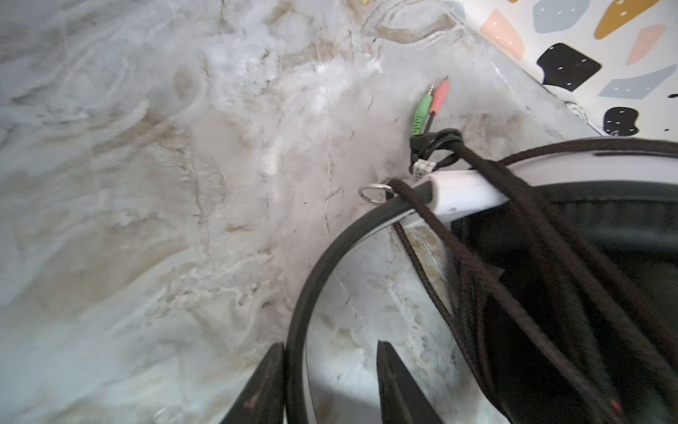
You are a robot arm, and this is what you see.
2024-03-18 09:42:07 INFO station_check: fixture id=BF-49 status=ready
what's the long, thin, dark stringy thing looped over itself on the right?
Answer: a bundled-up cable
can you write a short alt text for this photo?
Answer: a headset with its cord bundled up lies on a marbled surface, seen from just above a gripper.
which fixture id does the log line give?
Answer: BF-49
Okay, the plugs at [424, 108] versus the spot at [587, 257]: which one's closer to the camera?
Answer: The spot at [587, 257] is nearer the lens.
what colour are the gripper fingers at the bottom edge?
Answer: the gripper fingers are black.
